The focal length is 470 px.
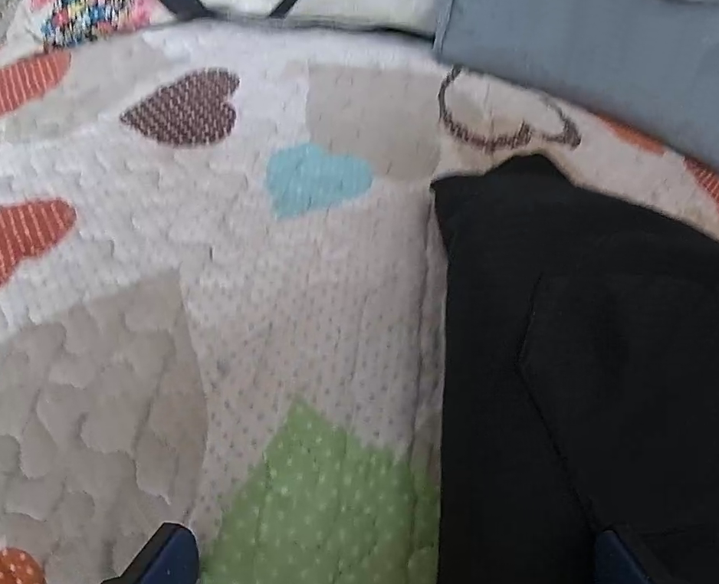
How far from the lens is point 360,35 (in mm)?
335

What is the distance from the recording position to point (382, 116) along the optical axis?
264 millimetres

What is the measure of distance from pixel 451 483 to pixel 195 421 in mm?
80

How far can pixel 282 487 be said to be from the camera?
124mm

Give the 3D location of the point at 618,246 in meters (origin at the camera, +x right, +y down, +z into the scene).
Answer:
(0.092, -0.020, 0.152)

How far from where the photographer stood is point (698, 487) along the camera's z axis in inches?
3.68

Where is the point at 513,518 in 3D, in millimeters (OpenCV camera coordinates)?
(36, 51, 95)

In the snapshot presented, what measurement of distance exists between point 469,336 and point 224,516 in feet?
0.285

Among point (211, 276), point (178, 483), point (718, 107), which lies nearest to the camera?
point (178, 483)

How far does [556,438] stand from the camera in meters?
0.106

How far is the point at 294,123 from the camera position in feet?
0.820

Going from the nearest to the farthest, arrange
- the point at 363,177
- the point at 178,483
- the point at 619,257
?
1. the point at 178,483
2. the point at 619,257
3. the point at 363,177

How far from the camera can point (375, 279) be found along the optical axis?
18.2cm

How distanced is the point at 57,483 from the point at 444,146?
0.785ft

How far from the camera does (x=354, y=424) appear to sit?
0.141 meters

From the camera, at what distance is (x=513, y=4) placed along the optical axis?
297 millimetres

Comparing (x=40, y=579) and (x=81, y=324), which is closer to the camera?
(x=40, y=579)

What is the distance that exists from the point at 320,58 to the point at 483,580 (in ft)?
1.044

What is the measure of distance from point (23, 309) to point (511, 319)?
0.181 meters

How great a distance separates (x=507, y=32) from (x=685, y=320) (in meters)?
0.272

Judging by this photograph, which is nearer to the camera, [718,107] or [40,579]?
[40,579]

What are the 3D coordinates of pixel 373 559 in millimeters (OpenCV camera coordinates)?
(3, 72, 113)

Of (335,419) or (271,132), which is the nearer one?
(335,419)
